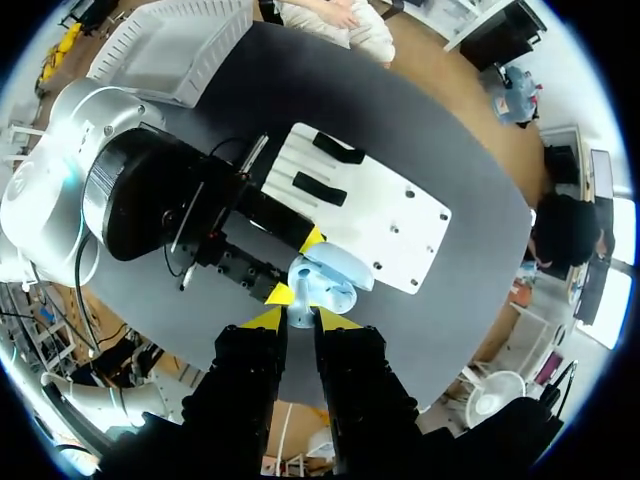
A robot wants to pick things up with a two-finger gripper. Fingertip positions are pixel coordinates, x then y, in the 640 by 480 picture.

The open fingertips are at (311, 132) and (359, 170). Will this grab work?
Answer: Yes

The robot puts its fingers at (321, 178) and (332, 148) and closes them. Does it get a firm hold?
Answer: No

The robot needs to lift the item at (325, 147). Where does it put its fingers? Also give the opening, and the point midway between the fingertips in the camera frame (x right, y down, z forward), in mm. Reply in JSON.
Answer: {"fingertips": [[329, 165], [342, 139]], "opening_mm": 43, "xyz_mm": [37, -111, 273]}

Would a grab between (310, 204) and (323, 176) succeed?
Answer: Yes

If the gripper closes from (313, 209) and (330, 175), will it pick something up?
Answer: Yes

